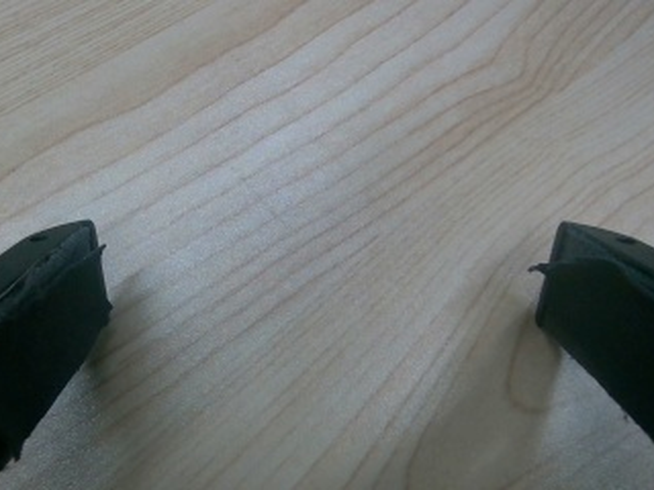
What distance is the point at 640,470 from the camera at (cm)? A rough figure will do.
About 9 centimeters.
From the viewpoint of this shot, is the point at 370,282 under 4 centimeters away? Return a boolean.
False
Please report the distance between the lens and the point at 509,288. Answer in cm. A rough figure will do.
About 11 centimeters.
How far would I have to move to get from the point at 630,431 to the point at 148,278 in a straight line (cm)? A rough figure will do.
About 11 centimeters.
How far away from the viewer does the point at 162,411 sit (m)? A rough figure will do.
About 0.09 meters.
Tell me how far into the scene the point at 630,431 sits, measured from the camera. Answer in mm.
About 97 millimeters.
